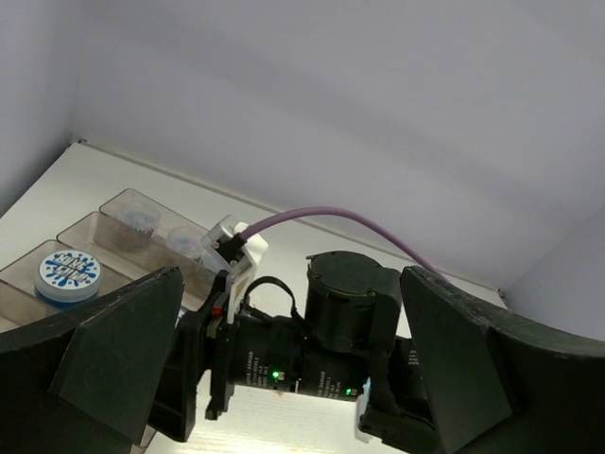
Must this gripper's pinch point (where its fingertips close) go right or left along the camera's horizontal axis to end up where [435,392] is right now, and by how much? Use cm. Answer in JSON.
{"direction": "right", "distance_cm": 4.6}

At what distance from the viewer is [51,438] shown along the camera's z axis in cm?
7.7

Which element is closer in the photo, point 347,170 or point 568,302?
point 347,170

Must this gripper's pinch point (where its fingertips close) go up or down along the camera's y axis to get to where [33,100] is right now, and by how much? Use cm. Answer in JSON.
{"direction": "up", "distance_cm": 20.7}

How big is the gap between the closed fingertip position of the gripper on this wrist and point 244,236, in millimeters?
134

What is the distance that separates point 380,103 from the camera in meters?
0.73

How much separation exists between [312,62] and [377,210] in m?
0.37

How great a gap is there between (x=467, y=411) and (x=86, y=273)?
0.43 metres

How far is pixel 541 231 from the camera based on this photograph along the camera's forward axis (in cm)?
96.5

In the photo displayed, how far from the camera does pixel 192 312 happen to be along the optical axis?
0.27 meters

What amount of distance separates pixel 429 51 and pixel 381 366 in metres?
0.62

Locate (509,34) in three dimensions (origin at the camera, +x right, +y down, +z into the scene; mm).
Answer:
(374, -361, 668)

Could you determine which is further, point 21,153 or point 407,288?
point 21,153

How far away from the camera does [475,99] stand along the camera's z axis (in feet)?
2.42

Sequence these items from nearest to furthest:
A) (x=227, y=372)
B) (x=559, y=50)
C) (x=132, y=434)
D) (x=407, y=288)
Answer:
(x=132, y=434), (x=407, y=288), (x=227, y=372), (x=559, y=50)

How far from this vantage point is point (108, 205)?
1.728 feet

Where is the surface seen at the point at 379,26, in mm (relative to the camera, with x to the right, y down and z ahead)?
(131, -363, 646)

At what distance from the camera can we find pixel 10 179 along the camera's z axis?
53.9cm

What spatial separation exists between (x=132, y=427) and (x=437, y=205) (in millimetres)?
875

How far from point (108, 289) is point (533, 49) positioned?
2.711 feet

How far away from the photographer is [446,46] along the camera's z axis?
26.51 inches

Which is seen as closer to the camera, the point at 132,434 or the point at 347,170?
the point at 132,434

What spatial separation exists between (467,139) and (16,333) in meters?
0.85

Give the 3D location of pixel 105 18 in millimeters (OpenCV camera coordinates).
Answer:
(-334, -357, 610)

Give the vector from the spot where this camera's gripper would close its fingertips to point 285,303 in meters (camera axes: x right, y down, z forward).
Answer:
(-0.027, 0.103, 0.479)

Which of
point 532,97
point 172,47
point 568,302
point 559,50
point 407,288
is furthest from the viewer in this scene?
point 568,302

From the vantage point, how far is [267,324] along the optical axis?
0.29 metres
